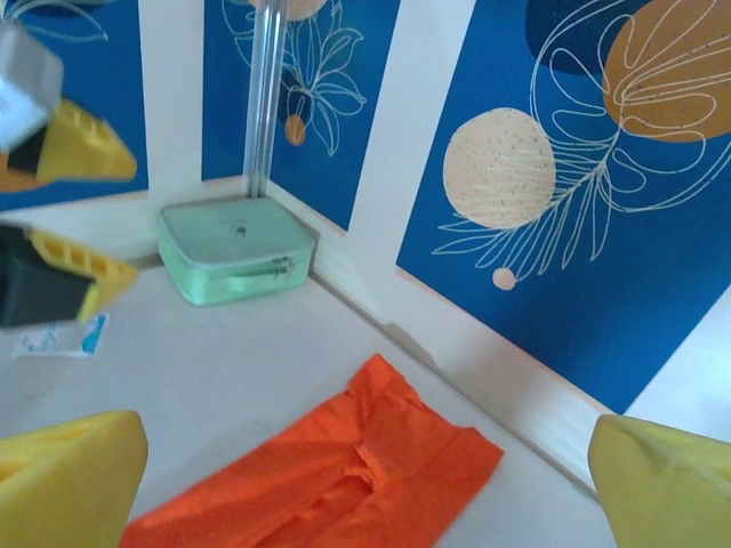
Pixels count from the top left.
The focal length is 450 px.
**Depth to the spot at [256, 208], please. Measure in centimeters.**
about 94.7 cm

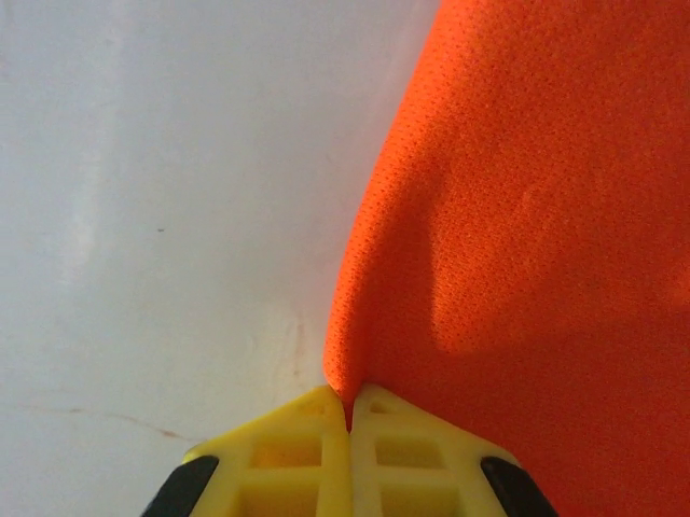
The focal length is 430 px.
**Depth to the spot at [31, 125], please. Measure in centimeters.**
about 8.5 cm

